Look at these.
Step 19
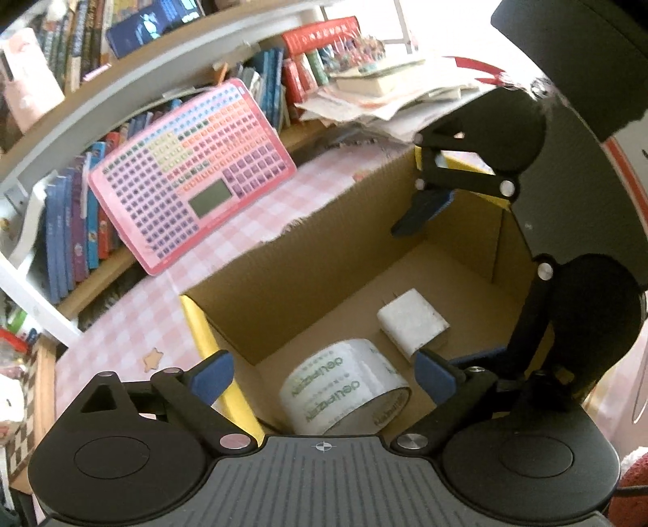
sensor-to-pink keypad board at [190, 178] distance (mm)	442
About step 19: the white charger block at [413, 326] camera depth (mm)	237
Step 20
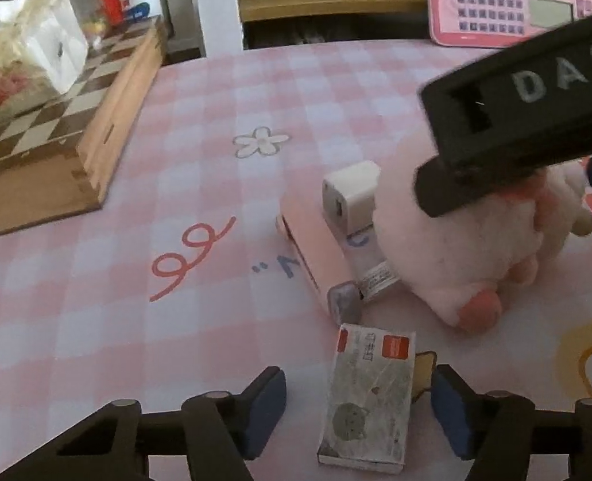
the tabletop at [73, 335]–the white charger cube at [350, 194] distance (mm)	156
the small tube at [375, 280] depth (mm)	180
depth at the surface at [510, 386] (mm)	153
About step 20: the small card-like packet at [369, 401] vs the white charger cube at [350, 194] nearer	small card-like packet
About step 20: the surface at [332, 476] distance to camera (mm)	139
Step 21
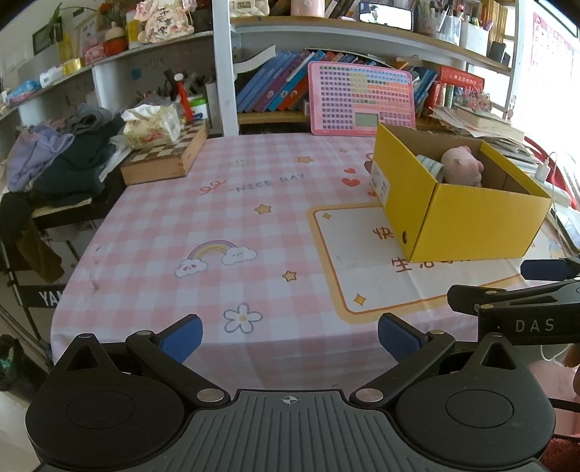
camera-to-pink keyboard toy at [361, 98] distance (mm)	649
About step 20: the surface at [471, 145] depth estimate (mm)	71
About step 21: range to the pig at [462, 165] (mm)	378
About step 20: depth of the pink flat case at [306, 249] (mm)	188
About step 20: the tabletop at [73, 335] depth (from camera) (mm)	194
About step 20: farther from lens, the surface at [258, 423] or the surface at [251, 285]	surface at [251, 285]
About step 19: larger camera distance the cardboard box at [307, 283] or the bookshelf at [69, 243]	bookshelf
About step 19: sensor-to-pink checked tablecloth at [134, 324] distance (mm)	386
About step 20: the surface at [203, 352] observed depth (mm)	181
